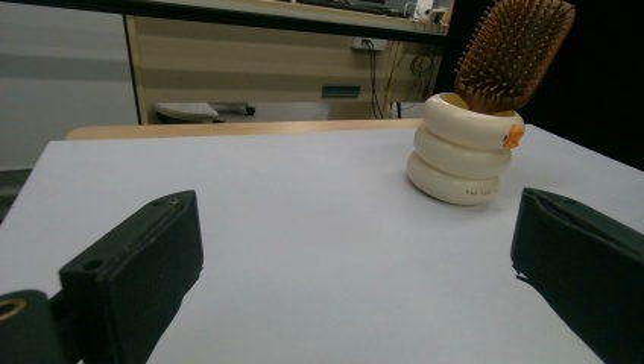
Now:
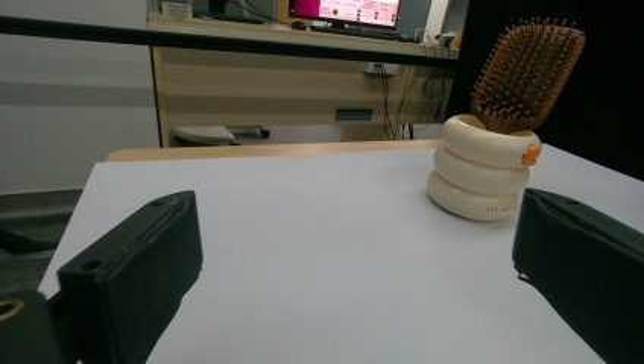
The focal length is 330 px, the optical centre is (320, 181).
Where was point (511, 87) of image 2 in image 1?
[496, 64]
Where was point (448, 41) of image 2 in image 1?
[438, 17]
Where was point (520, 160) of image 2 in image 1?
[502, 141]
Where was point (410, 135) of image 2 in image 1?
[398, 114]
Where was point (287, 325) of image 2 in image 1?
[247, 318]
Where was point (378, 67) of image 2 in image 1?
[366, 43]
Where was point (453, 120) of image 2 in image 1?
[435, 99]
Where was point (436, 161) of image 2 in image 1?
[416, 142]
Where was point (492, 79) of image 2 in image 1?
[477, 55]
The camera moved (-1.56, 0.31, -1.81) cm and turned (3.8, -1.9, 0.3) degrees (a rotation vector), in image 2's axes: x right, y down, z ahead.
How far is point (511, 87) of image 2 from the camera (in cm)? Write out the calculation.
In image 1: (496, 64)
Lens distortion: small
Without the rotation = (496, 64) rotated by (-3.8, 1.9, -0.3) degrees = (506, 85)
Parallax in x = 506 − 511 = -5 px, too small to triangulate
Depth ≈ 35.3 cm
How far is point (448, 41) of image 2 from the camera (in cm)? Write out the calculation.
In image 1: (438, 17)
Lens distortion: small
Without the rotation = (438, 17) rotated by (-3.8, 1.9, -0.3) degrees = (446, 41)
Parallax in x = 446 − 448 = -2 px, too small to triangulate
Depth ≈ 157.6 cm
